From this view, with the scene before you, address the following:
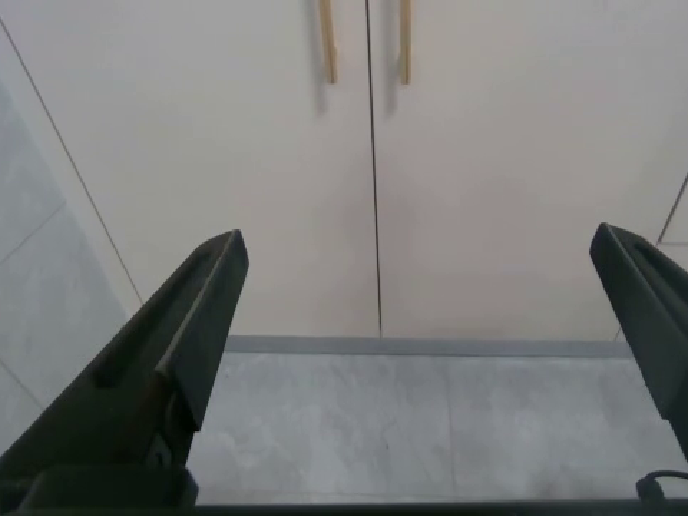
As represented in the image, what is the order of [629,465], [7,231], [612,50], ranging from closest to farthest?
[612,50], [7,231], [629,465]

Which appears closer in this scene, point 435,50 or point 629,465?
point 435,50

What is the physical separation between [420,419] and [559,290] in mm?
324

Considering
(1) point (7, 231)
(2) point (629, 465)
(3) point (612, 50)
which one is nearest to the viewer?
(3) point (612, 50)

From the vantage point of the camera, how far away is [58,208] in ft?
2.033

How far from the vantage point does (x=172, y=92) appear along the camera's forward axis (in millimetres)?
523

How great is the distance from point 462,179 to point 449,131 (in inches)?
2.71

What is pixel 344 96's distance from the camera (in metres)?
0.507

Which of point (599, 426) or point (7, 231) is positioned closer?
point (7, 231)

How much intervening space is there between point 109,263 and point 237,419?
13.35 inches

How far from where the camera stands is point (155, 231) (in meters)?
0.658

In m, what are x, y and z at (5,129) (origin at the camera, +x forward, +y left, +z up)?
(0.538, 0.373, 0.141)

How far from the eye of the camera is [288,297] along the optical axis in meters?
0.731

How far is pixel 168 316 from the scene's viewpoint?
96 millimetres

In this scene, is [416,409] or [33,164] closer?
[33,164]

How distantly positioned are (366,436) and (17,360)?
0.503m

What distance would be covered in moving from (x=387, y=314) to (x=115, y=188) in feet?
1.393

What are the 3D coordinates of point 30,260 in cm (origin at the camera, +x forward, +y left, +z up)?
(57.9, 37.2, -0.3)

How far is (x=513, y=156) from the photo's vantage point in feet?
1.754

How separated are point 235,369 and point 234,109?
20.95 inches

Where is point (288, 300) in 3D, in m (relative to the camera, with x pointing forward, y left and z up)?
(0.734, 0.085, -0.066)

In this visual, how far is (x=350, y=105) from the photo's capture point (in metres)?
0.514

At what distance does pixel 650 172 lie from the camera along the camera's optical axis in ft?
1.740
